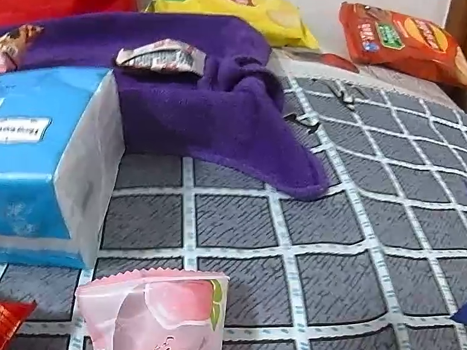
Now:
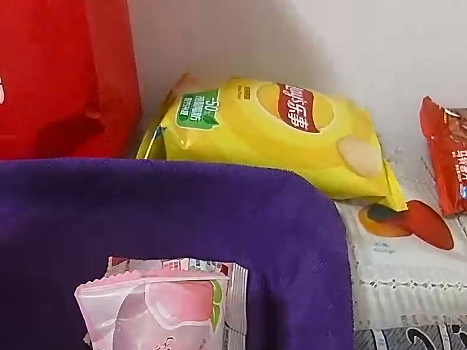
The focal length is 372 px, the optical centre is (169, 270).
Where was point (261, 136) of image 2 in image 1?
[215, 4]
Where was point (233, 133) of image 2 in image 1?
[198, 3]
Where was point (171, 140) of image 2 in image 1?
[158, 5]
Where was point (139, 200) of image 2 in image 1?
[139, 32]
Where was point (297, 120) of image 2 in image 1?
[240, 1]
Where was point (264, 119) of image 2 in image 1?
out of view
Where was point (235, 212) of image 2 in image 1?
[198, 33]
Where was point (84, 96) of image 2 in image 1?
out of view
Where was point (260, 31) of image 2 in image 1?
out of view
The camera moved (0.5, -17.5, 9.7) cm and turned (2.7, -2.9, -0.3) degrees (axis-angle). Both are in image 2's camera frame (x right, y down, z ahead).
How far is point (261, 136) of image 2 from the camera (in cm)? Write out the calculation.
Same point in image 1: (215, 4)
Lens distortion: too large to triangulate
Depth by eye ≈ 22.9 cm
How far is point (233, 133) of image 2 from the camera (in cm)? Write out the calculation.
Same point in image 1: (198, 3)
Lens distortion: too large to triangulate
Depth by eye ≈ 22.9 cm
